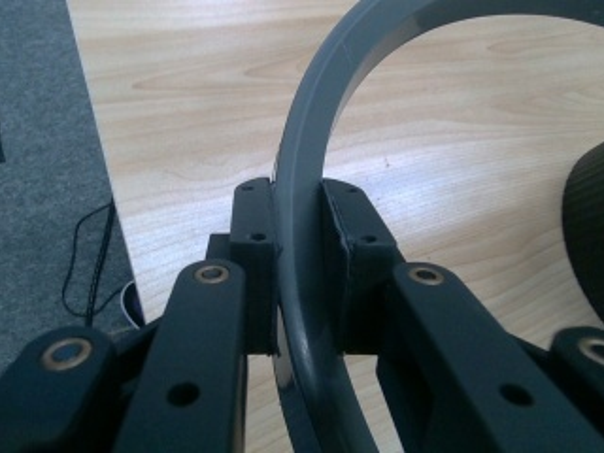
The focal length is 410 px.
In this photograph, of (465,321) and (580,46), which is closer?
(465,321)

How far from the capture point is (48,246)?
0.787 metres

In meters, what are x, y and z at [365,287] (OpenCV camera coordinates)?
(0.012, 0.012, 0.082)

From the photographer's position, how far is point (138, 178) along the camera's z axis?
0.240 metres

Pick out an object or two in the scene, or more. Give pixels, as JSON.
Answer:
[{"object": "ring", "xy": [301, 189]}]

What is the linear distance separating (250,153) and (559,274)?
24.1 cm

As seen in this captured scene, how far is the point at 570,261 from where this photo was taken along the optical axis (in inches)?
12.49

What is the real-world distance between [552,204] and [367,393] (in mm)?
212

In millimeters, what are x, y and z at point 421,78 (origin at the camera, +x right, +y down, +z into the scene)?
(94, -117, 331)

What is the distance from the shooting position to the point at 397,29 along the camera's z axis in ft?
0.429

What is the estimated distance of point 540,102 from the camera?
0.362 metres

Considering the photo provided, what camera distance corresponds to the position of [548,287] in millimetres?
305

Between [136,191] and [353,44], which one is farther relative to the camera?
[136,191]

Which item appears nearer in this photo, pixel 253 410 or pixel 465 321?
pixel 465 321

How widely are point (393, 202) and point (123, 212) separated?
176 millimetres

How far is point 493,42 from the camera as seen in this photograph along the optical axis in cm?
36.8

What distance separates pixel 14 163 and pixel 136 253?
78.9 cm

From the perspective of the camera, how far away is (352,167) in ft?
0.939
